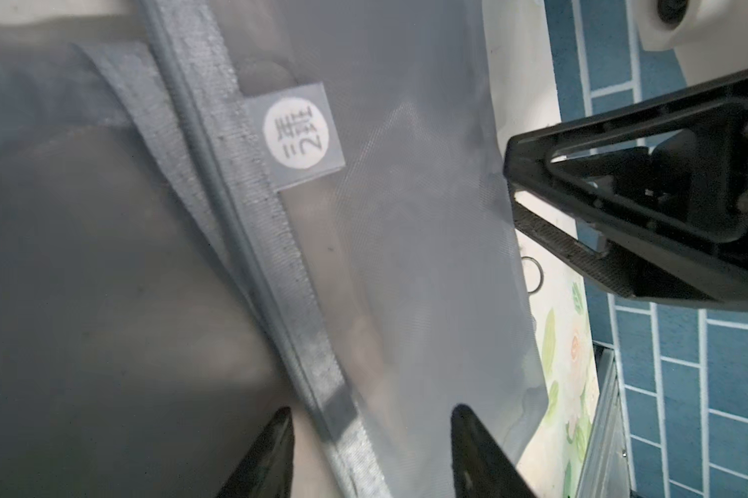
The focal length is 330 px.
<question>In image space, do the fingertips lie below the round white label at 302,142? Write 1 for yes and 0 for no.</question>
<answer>1.</answer>
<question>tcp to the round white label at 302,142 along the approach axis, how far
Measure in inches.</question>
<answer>Something like 1.4 in.</answer>
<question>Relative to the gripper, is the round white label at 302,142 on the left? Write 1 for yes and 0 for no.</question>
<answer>1</answer>
